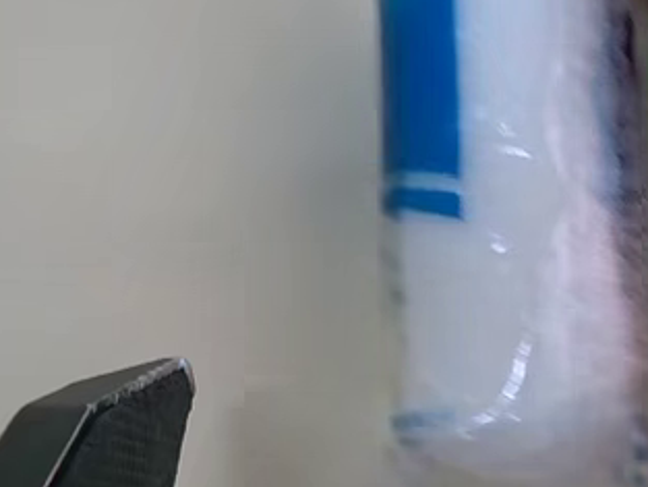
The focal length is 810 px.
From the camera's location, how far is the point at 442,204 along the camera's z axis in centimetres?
10.4

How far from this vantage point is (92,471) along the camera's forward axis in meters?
0.070

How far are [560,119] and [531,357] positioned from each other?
0.032 m

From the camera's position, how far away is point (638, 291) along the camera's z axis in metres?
0.106

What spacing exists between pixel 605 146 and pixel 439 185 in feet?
0.077

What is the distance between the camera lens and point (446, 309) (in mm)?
102

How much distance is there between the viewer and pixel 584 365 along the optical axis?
0.100 meters

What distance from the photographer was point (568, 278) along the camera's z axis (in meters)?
0.102

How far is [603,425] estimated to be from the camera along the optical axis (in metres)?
0.101

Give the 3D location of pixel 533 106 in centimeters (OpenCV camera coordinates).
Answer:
(2.7, -1.8, 10.7)

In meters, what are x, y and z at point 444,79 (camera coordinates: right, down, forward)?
(0.015, -0.021, 0.106)

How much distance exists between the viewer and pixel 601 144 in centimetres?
10.7

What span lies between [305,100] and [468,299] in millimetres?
43

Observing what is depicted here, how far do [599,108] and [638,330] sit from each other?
0.100ft

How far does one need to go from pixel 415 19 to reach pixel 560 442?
0.191 ft

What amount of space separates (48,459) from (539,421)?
0.198ft

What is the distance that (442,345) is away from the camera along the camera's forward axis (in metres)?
0.102

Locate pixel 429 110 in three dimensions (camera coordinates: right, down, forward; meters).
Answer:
(0.014, -0.017, 0.106)
